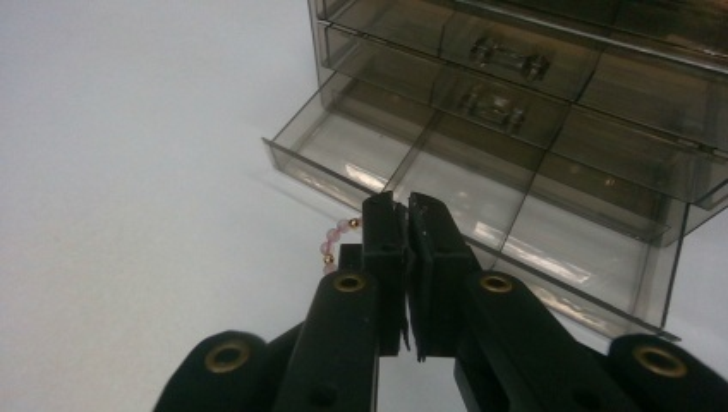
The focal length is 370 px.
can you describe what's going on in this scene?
a black gripper is reaching over a plain white surface, in front of a see-through smoky plastic set of drawers. the lowest drawer is pulled out and looks empty, and a string of pinkish beads with a few gold ones is partly hidden behind the gripper.
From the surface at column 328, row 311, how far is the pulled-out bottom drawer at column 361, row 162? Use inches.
7.6 inches.
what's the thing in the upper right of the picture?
a clear drawer organizer
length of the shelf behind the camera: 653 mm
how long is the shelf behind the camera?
653 mm
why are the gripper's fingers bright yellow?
they're not yellow, the gripper's fingers are black.
